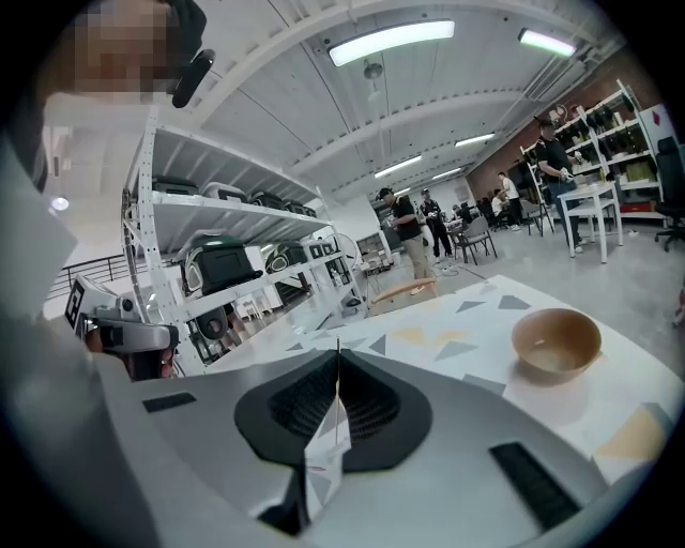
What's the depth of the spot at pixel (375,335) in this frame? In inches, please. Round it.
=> 16
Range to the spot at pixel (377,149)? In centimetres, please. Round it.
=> 291
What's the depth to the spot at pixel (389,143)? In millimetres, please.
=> 2856
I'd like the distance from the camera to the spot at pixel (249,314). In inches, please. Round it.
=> 148
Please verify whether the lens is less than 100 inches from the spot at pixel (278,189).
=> Yes
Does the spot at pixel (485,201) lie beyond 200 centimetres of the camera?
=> Yes
